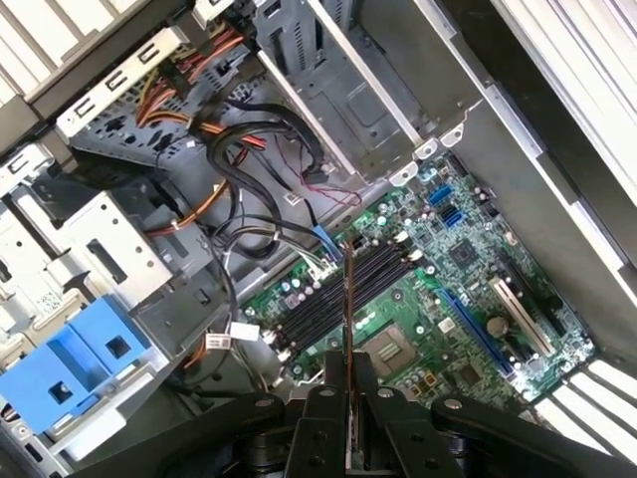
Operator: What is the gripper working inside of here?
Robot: It's inside an open desktop computer case with a grey metal interior.
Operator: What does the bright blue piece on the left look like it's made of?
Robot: It looks like molded plastic.
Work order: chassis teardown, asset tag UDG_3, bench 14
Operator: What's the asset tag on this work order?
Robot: The asset tag is UDG_3.
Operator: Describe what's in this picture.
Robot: A black gripper at the bottom edge reaches into an open computer case with a green motherboard, bundled cables, metal framing and a blue plastic part on the left.
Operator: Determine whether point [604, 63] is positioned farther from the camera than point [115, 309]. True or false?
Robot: True
